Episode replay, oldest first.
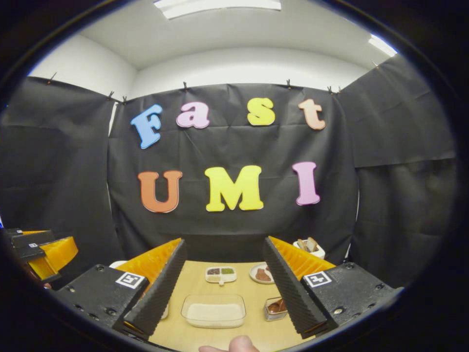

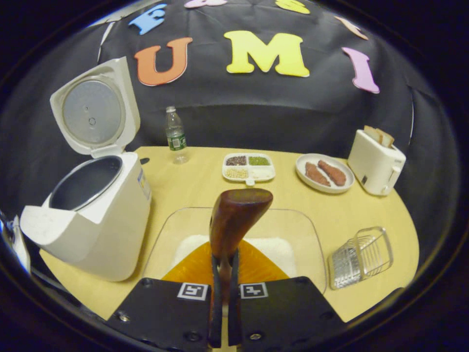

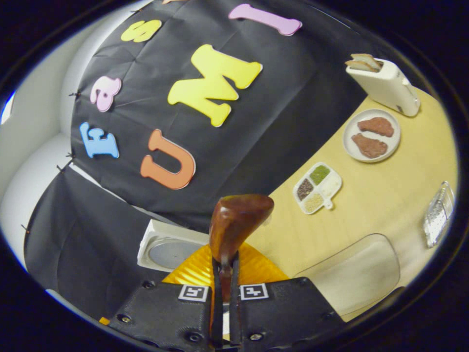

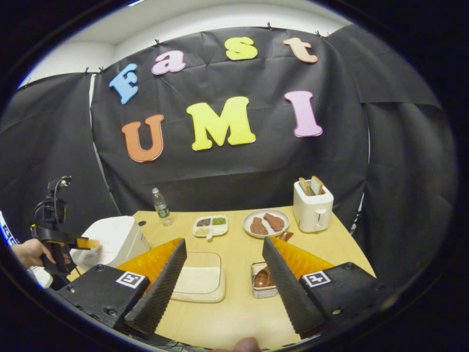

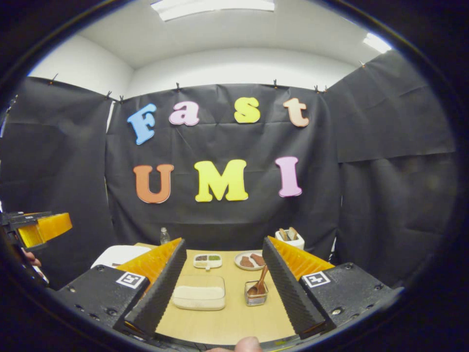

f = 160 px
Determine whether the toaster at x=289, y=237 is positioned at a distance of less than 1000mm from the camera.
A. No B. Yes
B
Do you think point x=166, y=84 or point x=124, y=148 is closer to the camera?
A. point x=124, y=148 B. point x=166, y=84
A
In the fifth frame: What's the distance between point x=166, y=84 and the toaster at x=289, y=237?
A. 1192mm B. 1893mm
B
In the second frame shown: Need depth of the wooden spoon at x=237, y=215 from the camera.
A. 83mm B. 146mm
A
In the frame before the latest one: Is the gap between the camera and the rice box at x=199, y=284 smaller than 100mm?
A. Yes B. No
B
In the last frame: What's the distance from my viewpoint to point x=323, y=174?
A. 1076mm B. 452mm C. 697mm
A
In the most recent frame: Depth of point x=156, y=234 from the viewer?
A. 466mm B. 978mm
B
